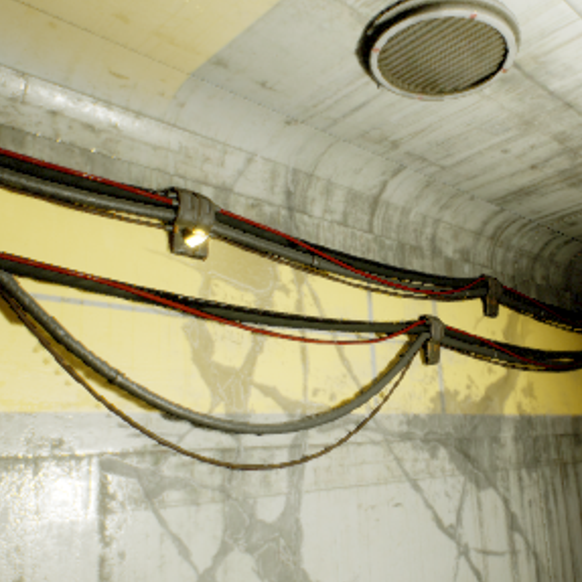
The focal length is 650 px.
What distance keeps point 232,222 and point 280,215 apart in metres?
0.46

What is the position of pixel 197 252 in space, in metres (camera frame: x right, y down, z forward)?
(-0.50, -0.22, 3.93)

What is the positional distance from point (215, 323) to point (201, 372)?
12.0 inches

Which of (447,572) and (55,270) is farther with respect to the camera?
(447,572)

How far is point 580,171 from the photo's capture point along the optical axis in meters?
4.81

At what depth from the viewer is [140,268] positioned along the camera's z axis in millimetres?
3758

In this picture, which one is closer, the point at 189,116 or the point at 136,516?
the point at 136,516

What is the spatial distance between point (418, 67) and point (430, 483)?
2.97 meters

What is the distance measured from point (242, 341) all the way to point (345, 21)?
190 centimetres

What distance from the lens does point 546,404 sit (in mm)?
6013

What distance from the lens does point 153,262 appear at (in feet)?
12.5

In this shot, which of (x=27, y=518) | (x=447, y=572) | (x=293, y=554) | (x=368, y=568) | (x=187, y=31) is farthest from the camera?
(x=447, y=572)

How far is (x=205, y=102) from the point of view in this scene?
395 cm

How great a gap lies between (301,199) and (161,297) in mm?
1374

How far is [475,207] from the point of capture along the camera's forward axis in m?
5.46

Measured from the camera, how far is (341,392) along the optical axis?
4420 millimetres

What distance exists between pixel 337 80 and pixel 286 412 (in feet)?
6.59

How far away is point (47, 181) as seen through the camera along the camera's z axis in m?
3.50

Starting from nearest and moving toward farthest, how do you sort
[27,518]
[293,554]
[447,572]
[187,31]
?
[27,518] < [187,31] < [293,554] < [447,572]

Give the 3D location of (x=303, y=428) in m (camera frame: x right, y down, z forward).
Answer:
(0.10, 0.84, 3.99)

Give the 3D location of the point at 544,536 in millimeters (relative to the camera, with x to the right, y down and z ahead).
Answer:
(2295, 2236, 5492)

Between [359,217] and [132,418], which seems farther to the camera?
[359,217]

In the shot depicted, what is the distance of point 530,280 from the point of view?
20.8 ft
